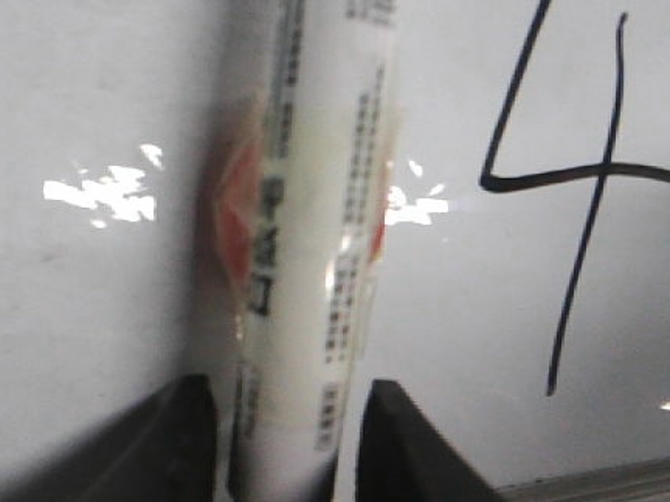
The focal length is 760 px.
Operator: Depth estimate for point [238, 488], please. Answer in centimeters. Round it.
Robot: That's 11 centimeters.
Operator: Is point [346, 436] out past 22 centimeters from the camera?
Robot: no
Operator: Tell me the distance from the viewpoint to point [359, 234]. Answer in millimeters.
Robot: Looks like 103 millimeters.
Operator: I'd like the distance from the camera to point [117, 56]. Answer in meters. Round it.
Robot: Roughly 0.10 meters from the viewpoint.
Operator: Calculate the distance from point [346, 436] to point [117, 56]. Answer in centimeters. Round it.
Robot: Around 8 centimeters, point to point.
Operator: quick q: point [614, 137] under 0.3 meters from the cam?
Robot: yes
